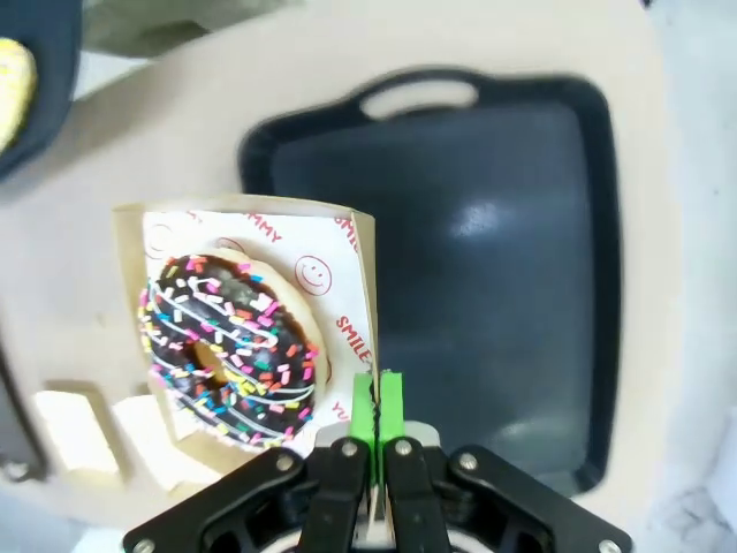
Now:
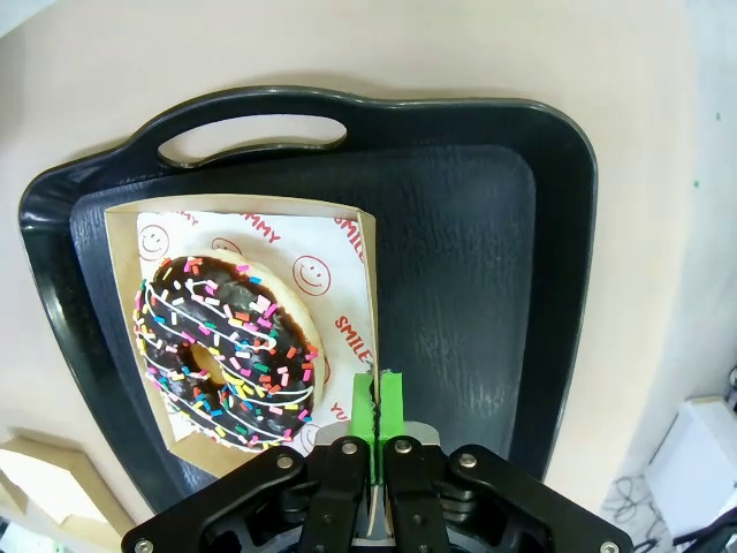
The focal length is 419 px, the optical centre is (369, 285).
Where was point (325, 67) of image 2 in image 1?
[450, 62]
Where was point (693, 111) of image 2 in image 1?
[659, 73]
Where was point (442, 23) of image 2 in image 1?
[510, 37]
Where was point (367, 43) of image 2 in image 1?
[472, 49]
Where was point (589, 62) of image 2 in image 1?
[591, 53]
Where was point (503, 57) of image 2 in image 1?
[545, 53]
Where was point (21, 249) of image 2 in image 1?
[202, 192]
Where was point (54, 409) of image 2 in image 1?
hidden
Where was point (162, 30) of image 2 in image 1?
[344, 38]
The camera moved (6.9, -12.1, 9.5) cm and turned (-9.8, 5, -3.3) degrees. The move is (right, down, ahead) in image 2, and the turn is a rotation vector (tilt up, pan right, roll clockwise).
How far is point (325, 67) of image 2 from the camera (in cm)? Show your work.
Match in image 1: (450, 62)
Lens distortion: too large to triangulate
Depth by eye ~ 16.6 cm
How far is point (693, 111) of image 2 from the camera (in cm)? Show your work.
Match in image 1: (659, 73)
Lens distortion: too large to triangulate
Depth by eye ~ 15.7 cm
